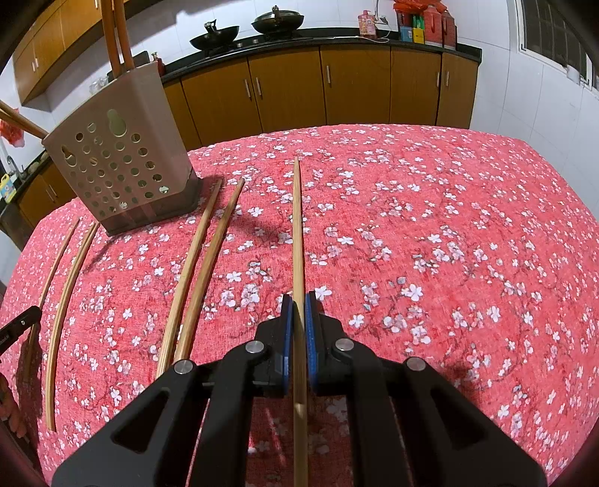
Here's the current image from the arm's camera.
- I'd like to know which is nearer the camera: the point at (317, 214) or the point at (304, 430).
- the point at (304, 430)
- camera-to-point at (407, 257) minus camera-to-point at (158, 367)?
- 3.5 cm
- So is the point at (249, 133) further from the camera than 50 cm, would you say?
- yep
- How far from the camera would you say the point at (251, 333) is?
- 12.2 cm
- How far is the point at (183, 124) from me, looking through this camera?
- 107.6 cm
